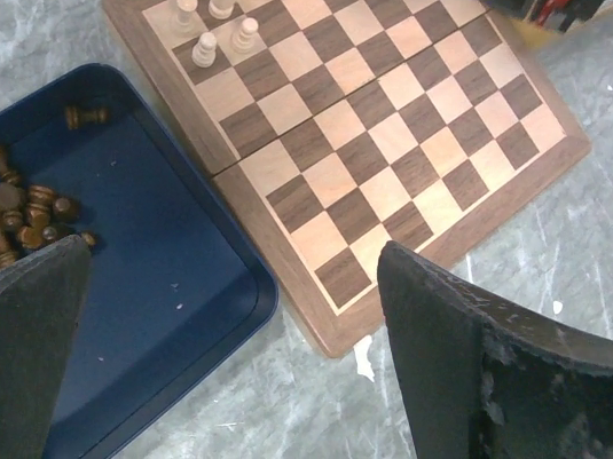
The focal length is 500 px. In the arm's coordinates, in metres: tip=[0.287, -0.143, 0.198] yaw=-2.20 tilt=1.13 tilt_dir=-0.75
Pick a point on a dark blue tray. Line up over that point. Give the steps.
Dark blue tray: at (183, 286)
Spot straight below the gripper: (175, 276)
Offset right in the picture ≈ 0.006 m
Offset up in the picture ≈ -0.007 m
Picture right, in the arm's axes = (cos(yaw), sin(yaw)) = (cos(-2.20), sin(-2.20)) = (-0.589, -0.808)
Picture up, in the arm's axes = (-sin(yaw), cos(yaw)) = (0.808, -0.589)
Move = offset right × picture right + offset up × picture up = 0.006 × (-0.589, -0.808) + (-0.007) × (0.808, -0.589) = (-0.009, -0.001) m
Target = tip + move = (0.287, -0.143) + (-0.009, -0.001) = (0.278, -0.144) m
Distance to move = √((-0.009)² + (-0.001)²) = 0.009 m
Already lined up (within 0.02 m)? 0.009 < 0.02, so yes
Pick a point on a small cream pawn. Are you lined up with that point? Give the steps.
Small cream pawn: at (244, 34)
Spot straight below the gripper: (175, 276)
Offset right in the picture ≈ 0.035 m
Offset up in the picture ≈ 0.157 m
Picture right, in the arm's axes = (cos(yaw), sin(yaw)) = (cos(-2.20), sin(-2.20)) = (-0.589, -0.808)
Picture up, in the arm's axes = (-sin(yaw), cos(yaw)) = (0.808, -0.589)
Move = offset right × picture right + offset up × picture up = 0.035 × (-0.589, -0.808) + 0.157 × (0.808, -0.589) = (0.106, -0.121) m
Target = tip + move = (0.287, -0.143) + (0.106, -0.121) = (0.393, -0.264) m
Distance to move = √(0.106² + (-0.121)²) = 0.161 m
Lined up (within 0.02 m)? 0.161 ≥ 0.02, so no
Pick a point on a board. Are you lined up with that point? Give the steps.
Board: at (383, 129)
Spot straight below the gripper: (175, 276)
Offset right in the picture ≈ 0.144 m
Offset up in the picture ≈ 0.108 m
Picture right, in the arm's axes = (cos(yaw), sin(yaw)) = (cos(-2.20), sin(-2.20)) = (-0.589, -0.808)
Picture up, in the arm's axes = (-sin(yaw), cos(yaw)) = (0.808, -0.589)
Move = offset right × picture right + offset up × picture up = 0.144 × (-0.589, -0.808) + 0.108 × (0.808, -0.589) = (0.002, -0.180) m
Target = tip + move = (0.287, -0.143) + (0.002, -0.180) = (0.289, -0.323) m
Distance to move = √(0.002² + (-0.180)²) = 0.180 m
Lined up (within 0.02 m)? 0.180 ≥ 0.02, so no
